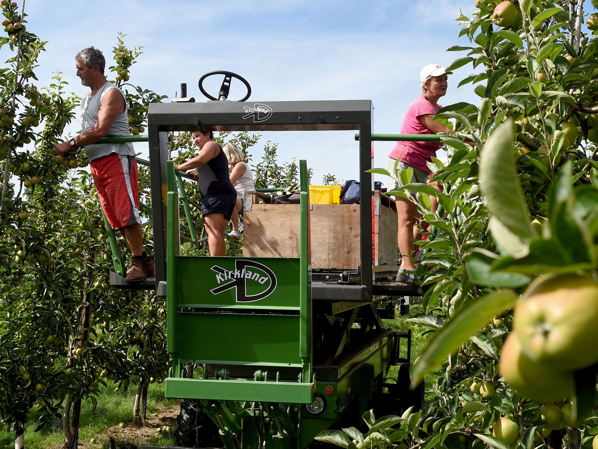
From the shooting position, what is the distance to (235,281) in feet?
12.3

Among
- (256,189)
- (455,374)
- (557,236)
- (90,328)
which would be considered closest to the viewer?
(557,236)

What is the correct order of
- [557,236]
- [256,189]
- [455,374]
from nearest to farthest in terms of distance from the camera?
1. [557,236]
2. [455,374]
3. [256,189]

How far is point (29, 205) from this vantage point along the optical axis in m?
4.79

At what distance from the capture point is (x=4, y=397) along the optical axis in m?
4.00

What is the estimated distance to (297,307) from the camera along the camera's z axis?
12.0 ft

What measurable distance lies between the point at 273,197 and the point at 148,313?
191 cm

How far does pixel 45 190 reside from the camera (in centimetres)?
485

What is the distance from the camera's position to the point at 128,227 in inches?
175

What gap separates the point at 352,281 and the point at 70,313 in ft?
8.40

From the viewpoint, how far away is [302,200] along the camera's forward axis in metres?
3.54

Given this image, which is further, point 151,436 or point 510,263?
point 151,436

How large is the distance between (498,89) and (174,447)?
424 cm

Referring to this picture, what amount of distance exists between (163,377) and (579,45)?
565 centimetres

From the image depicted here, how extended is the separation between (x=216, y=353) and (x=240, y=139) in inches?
223

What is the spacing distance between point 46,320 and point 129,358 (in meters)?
1.61

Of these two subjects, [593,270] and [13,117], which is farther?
[13,117]

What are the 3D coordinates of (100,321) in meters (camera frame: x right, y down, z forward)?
(-1.88, 0.92, 5.57)

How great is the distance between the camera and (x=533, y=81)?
1.40 metres

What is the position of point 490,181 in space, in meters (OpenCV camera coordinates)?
(0.15, -0.03, 0.45)

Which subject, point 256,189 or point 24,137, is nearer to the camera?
point 24,137

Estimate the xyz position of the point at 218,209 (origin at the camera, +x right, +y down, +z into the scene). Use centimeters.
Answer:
(-62, -12, 451)

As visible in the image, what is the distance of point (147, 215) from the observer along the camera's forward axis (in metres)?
5.99
